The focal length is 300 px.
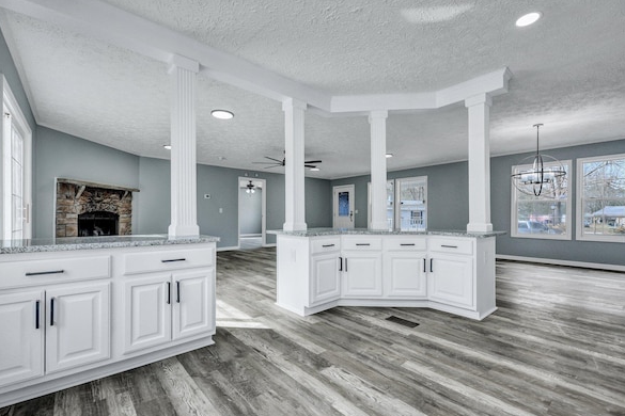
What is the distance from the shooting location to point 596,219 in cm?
572

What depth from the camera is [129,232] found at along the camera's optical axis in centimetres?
651

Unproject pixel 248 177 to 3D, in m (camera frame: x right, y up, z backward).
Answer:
(-1.89, 0.89, -8.89)

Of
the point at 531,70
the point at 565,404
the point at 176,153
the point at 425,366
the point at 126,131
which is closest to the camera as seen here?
the point at 565,404

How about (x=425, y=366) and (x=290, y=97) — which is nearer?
(x=425, y=366)

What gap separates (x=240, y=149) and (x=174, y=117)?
156 inches

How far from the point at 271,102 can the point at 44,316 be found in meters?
3.06

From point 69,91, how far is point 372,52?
335 cm

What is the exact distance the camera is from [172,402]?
1632mm

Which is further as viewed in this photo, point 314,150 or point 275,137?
point 314,150

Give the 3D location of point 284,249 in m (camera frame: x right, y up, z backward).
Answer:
(-0.31, -0.46, -3.34)

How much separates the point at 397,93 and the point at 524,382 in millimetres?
3054

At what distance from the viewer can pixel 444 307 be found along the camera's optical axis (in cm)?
320

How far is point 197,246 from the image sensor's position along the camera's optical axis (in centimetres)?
230

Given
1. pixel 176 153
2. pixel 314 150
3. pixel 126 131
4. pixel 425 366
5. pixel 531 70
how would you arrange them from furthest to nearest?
pixel 314 150
pixel 126 131
pixel 531 70
pixel 176 153
pixel 425 366

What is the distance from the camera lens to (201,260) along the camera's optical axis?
7.61 ft

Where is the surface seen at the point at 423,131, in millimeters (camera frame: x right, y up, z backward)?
(1864, 1278, -5080)

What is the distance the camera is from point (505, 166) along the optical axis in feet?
22.5

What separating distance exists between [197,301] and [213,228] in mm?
6184

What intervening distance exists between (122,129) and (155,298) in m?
3.92

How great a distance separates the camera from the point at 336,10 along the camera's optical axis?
217cm

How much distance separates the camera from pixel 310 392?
1.73 m
